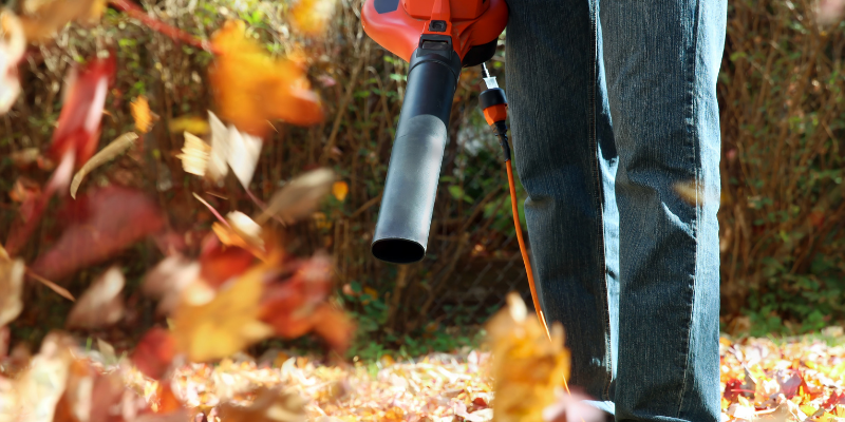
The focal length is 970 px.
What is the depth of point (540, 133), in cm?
201.0
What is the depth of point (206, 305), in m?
0.886
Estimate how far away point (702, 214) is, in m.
1.596
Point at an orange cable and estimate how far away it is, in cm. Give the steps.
Location: (526, 256)
Opposite edges: (505, 161), (566, 391)
Apparent size = sqrt((566 - 505)^2 + (391 - 161)^2) = 238 px
Real size ≈ 46.8 cm
Distance from the camera = focal length * real size / apparent size = 970 * 46.8 / 238 = 190.7 cm
